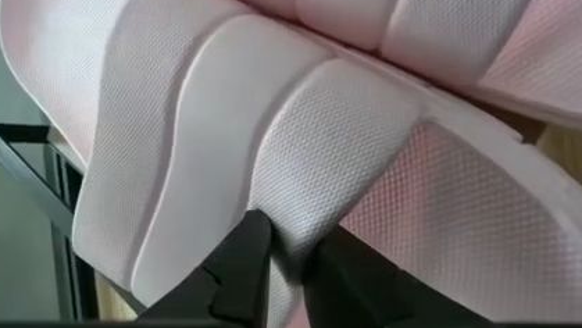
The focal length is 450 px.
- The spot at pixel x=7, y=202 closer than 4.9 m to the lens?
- Yes.
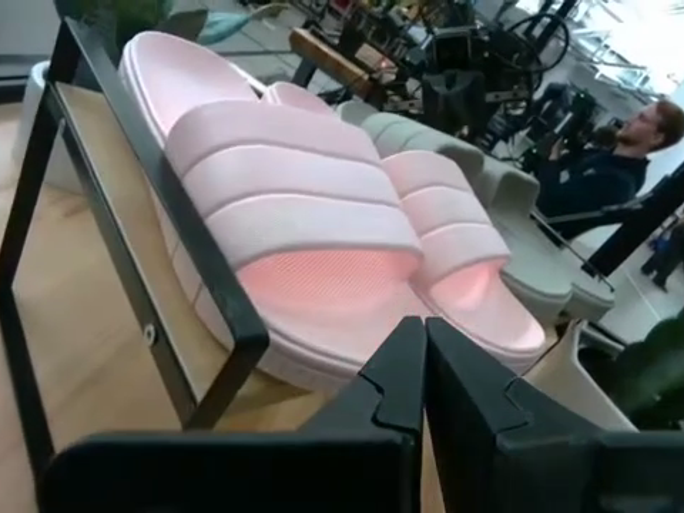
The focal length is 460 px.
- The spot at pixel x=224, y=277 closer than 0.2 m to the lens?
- Yes.
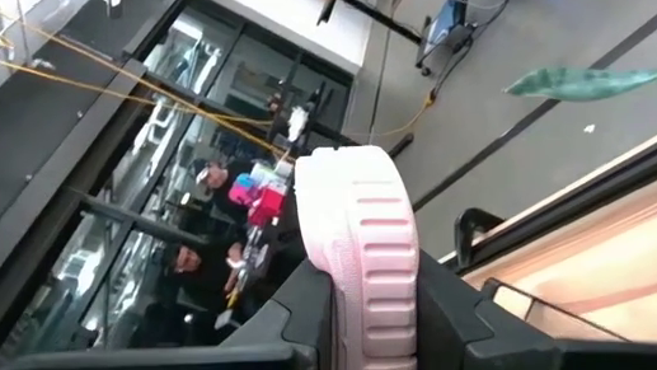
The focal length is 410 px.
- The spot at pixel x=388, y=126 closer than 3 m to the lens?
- No.
